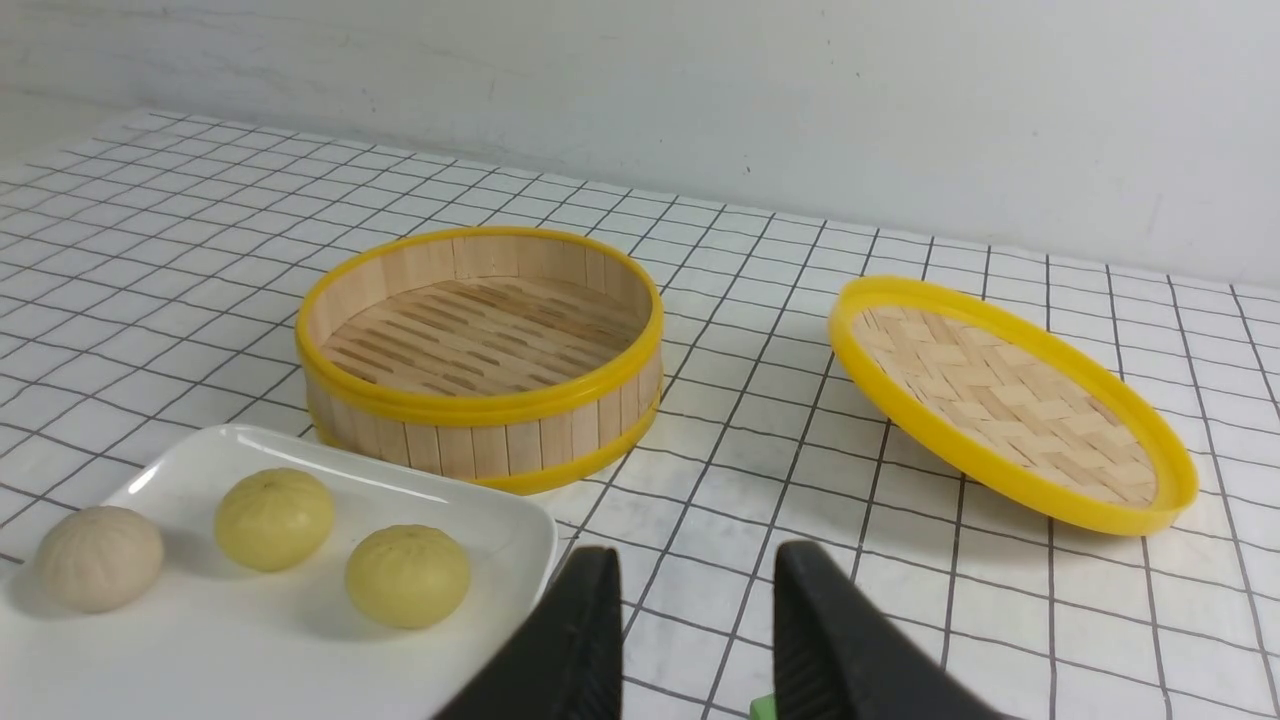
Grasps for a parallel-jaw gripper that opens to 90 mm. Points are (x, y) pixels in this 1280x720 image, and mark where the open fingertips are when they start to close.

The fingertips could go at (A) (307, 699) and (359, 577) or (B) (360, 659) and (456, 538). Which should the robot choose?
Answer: B

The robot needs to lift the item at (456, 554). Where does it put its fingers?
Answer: [[329, 580], [500, 597]]

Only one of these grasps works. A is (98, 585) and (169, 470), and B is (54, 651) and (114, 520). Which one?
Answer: B

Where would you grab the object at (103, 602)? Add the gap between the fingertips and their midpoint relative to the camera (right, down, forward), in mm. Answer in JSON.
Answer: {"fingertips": [[18, 616], [192, 535]], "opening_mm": 79, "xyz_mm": [-264, 95, 437]}

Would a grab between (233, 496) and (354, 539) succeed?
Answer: Yes

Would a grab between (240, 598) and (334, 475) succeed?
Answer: Yes

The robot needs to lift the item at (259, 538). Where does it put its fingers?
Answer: [[195, 560], [355, 502]]

